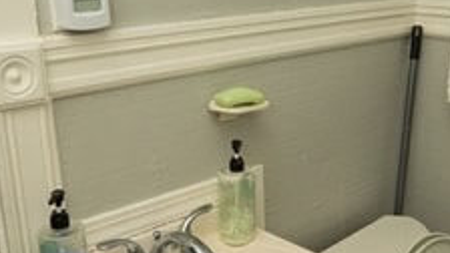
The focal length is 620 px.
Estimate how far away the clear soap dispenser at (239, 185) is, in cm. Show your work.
Edges: (237, 138), (237, 246)
Actual size ~ 22.3 cm
Size in pixels = 246 - 138 = 108 px
Depth = focal length * actual size / size in pixels = 620 * 22.3 / 108 = 128.0 cm
